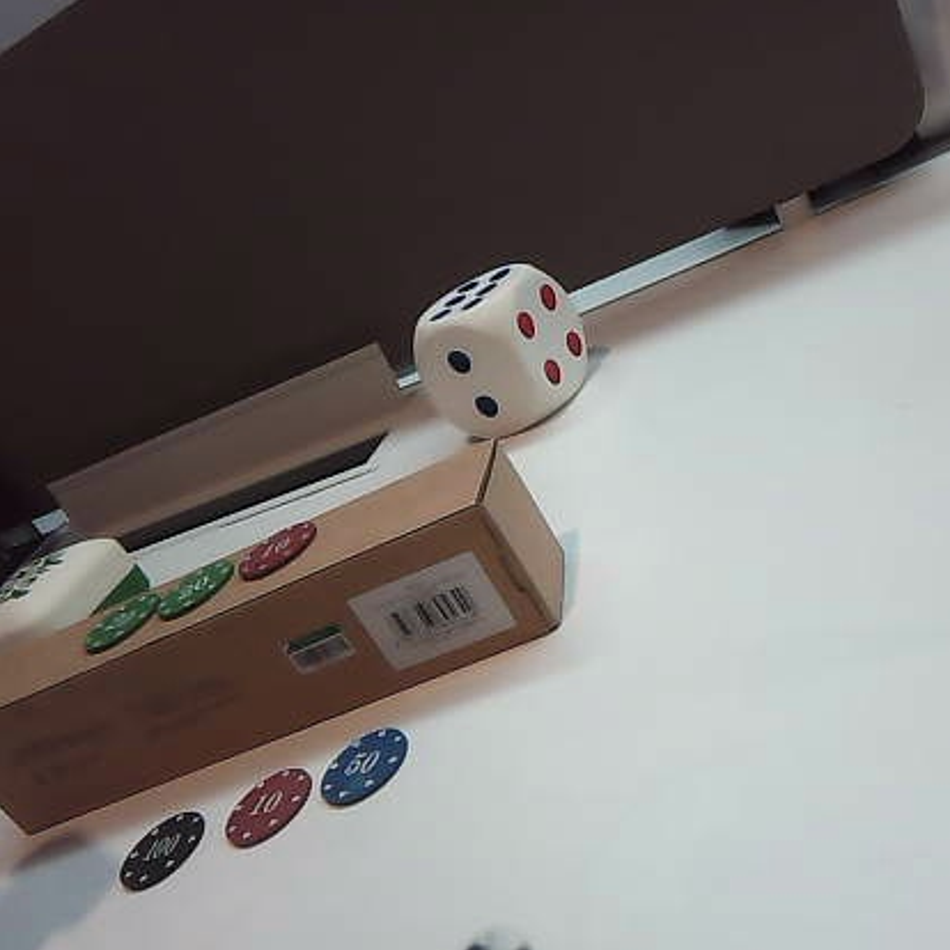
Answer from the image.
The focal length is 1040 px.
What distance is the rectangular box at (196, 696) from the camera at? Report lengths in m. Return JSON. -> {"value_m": 0.461}
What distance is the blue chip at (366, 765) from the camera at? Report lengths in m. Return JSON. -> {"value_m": 0.416}
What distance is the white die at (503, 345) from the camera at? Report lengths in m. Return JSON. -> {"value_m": 0.615}
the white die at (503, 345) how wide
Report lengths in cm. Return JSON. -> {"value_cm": 10.9}
